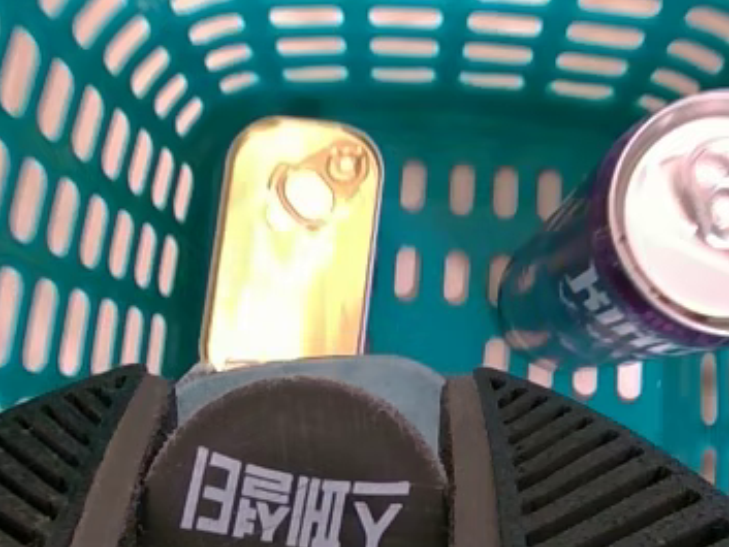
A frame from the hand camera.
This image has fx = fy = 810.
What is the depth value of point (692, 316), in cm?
17.5 cm

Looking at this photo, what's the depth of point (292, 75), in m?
0.317 m

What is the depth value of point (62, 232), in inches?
9.3 in

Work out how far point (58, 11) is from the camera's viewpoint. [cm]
22.4 cm

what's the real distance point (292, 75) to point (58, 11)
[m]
0.108 m

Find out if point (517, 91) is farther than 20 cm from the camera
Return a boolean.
true

